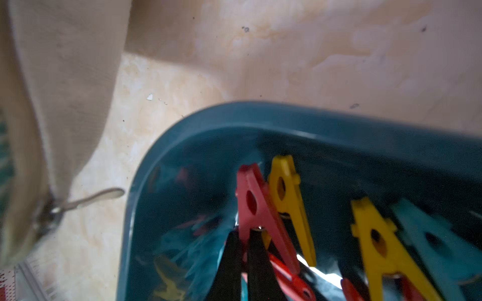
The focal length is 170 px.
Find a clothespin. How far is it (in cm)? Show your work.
Pixel: (250, 206)
Endpoints: (239, 232), (279, 216)
Span in pixels = sqrt((279 - 239)^2 + (232 - 216)^2) = 43 px
True span: about 2.1 cm
Distance = focal length * true span / span in pixels = 170 * 2.1 / 43 = 8.3 cm
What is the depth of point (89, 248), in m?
0.22
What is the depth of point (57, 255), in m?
0.27
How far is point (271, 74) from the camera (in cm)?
10.3
